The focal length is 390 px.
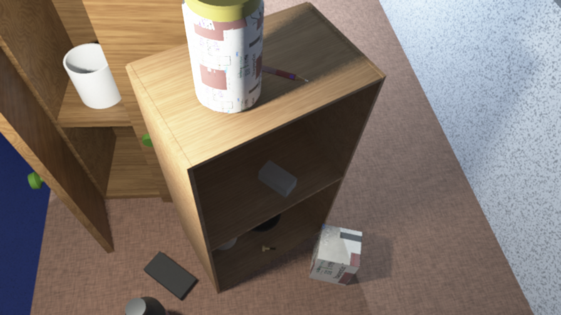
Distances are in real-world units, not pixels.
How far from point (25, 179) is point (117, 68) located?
1624 millimetres

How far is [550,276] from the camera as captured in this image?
30.11 inches

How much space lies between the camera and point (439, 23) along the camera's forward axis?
1.043 metres

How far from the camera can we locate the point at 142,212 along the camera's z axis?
2.889ft

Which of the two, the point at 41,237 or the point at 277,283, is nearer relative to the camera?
the point at 277,283

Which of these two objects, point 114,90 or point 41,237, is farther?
point 41,237

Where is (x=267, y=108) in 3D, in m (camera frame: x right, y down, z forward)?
(-0.014, -0.055, 0.437)

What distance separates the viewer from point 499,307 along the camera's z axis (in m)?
0.821

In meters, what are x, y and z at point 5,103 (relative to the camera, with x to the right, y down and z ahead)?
(-0.331, -0.065, 0.470)

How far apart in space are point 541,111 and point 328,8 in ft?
2.639

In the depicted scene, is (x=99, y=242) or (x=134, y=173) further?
(x=134, y=173)

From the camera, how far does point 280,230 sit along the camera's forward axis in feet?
2.867

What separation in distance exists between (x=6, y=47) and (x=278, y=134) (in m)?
0.427

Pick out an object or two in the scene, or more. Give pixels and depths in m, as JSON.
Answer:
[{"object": "block", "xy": [277, 178], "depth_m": 0.639}, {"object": "box", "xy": [335, 255], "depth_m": 0.727}, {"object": "mug", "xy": [94, 84], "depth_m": 0.626}]

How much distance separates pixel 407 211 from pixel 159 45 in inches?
26.77

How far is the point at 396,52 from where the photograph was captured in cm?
124.0

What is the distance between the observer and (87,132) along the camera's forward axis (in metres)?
0.782

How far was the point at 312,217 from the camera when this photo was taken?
34.99 inches
